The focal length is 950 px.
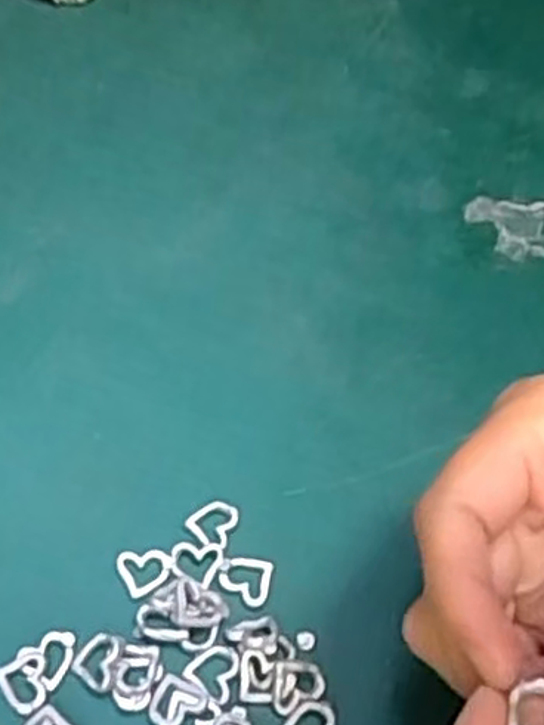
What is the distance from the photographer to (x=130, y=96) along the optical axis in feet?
1.34

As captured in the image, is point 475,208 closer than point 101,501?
No

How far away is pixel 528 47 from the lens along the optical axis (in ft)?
1.45

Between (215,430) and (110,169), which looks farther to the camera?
(110,169)

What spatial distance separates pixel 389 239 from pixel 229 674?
180mm

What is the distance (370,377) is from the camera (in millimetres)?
330

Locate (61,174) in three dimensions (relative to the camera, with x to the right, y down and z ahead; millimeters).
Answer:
(-85, -76, 380)

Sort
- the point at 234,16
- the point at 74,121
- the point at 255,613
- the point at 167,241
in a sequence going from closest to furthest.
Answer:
the point at 255,613
the point at 167,241
the point at 74,121
the point at 234,16

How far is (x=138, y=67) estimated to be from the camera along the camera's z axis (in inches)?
16.63

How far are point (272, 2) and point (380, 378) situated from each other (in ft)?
0.71

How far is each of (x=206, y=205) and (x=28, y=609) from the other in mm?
176

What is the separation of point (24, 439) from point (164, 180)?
0.13 metres

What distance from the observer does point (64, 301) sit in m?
0.34

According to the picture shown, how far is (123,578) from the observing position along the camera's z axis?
10.86 inches

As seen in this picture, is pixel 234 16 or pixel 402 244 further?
pixel 234 16

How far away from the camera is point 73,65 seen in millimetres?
420

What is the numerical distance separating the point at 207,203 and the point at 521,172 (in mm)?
123

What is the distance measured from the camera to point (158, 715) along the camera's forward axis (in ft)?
0.82

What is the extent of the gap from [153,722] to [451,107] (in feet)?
0.93

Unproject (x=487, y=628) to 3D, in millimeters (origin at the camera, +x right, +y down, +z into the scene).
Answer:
(41, 52, 192)

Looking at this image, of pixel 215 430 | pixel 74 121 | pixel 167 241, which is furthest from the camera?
pixel 74 121

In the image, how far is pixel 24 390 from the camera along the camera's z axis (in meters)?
0.32

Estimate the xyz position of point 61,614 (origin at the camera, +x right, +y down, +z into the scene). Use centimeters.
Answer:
(-6.1, 7.3, 26.7)
